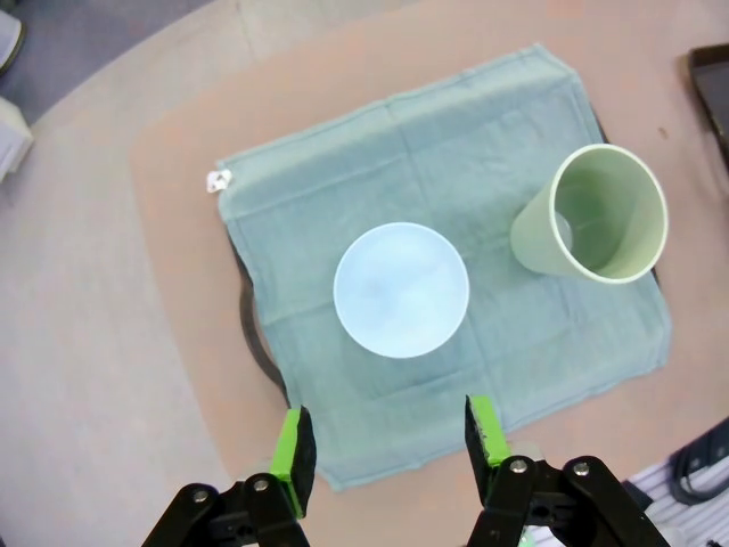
- estimated depth of point (195, 101): 15.9 in
- sensor-to-point (399, 49) distance: 15.9 in
- the blue bowl @ (400, 288)–point (360, 415) distance: 5.2 in
- camera range to the blue bowl @ (400, 288): 13.9 in
- point (360, 415) z distance from camera: 15.3 in
- camera range to point (230, 116): 15.9 in
- depth of point (424, 409): 15.2 in
